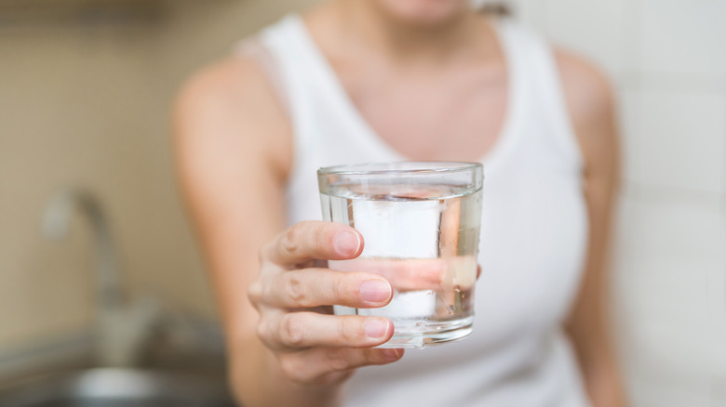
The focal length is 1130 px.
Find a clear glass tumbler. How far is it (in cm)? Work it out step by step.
Location: (412, 242)
Endpoints: (383, 164), (450, 340)
Apparent size = √((450 − 383)² + (340 − 164)²) = 188 px
Physical size ≈ 9.4 cm
Distance = focal length × physical size / apparent size = 1130 × 9.4 / 188 = 56.5 cm
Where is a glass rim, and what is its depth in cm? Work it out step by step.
Location: (401, 168)
Endpoints: (317, 170), (481, 164)
Apparent size = √((481 − 317)² + (170 − 164)²) = 164 px
Physical size ≈ 8.5 cm
Distance = focal length × physical size / apparent size = 1130 × 8.5 / 164 = 58.6 cm
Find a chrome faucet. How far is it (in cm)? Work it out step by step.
Location: (110, 295)
Endpoints: (67, 190), (138, 361)
Apparent size = √((138 − 67)² + (361 − 190)²) = 185 px
Physical size ≈ 22.2 cm
Distance = focal length × physical size / apparent size = 1130 × 22.2 / 185 = 135.6 cm
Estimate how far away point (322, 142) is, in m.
0.855
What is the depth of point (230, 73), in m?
0.879
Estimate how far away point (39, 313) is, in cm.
143.3
